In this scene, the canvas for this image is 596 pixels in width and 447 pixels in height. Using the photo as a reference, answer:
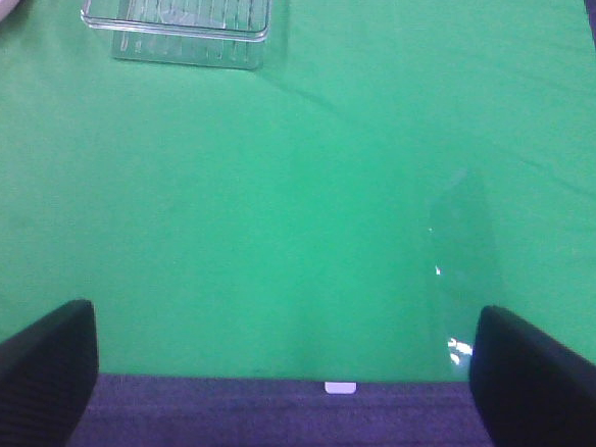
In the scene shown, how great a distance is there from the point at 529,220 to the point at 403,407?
0.17m

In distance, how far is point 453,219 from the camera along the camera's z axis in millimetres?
378

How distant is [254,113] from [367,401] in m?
0.22

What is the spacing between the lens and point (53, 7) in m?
0.41

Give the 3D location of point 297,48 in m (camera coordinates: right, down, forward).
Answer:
(0.000, -0.143, 0.414)

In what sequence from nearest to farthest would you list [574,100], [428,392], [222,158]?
[428,392], [222,158], [574,100]

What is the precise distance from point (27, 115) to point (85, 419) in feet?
0.72

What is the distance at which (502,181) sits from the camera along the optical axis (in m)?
0.39

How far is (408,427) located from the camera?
333 mm

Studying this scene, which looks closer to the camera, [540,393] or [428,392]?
[540,393]

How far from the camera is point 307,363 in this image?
0.34 metres

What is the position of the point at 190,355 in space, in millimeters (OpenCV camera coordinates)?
(-70, 86, 333)

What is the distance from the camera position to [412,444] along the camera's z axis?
0.33 m

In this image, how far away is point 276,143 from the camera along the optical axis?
38.6cm

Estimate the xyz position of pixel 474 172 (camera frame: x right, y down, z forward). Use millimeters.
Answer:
(134, -39, 391)

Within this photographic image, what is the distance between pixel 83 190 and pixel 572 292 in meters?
0.35

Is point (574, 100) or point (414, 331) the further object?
point (574, 100)

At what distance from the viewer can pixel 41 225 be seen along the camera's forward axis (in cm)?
35.2

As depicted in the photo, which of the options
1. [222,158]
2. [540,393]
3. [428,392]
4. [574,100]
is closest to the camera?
[540,393]

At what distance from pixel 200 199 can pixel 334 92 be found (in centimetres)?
13.7

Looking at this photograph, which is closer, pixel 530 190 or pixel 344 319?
pixel 344 319

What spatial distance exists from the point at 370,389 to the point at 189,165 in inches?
7.89

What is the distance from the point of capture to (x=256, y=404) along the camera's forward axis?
12.93 inches
